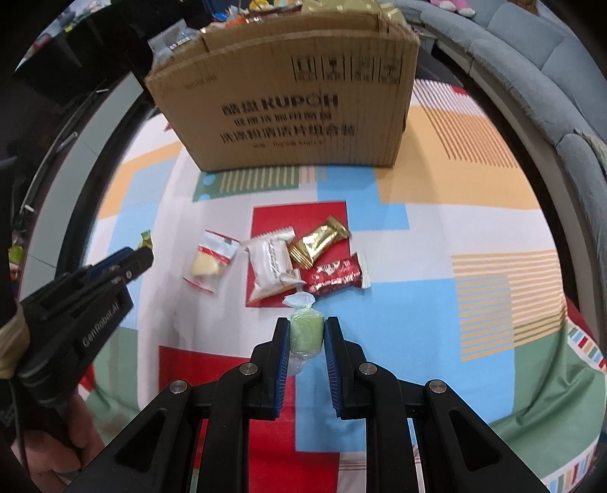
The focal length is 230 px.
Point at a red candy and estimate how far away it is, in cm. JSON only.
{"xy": [346, 272], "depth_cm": 18.5}
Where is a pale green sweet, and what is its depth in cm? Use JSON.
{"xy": [306, 322], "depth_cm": 11.3}
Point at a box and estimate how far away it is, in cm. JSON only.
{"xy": [302, 88], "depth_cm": 14.7}
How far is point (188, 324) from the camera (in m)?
0.21
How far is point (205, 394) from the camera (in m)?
0.07
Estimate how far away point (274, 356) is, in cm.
8.2
